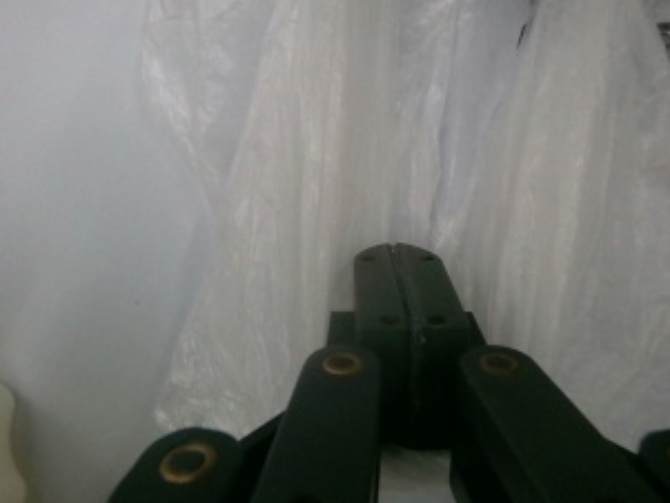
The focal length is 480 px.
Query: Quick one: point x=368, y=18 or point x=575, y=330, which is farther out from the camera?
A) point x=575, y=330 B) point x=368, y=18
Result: B
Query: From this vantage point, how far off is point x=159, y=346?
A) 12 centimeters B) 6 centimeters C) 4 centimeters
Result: A
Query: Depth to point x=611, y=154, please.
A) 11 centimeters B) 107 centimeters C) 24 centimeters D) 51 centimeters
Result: A
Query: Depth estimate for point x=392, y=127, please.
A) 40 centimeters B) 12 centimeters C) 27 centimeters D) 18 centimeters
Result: B
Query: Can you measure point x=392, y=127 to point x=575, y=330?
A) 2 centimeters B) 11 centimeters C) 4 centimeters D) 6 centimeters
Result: D
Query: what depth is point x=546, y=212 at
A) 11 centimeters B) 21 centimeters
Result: A
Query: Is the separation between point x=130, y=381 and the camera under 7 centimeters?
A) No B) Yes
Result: A
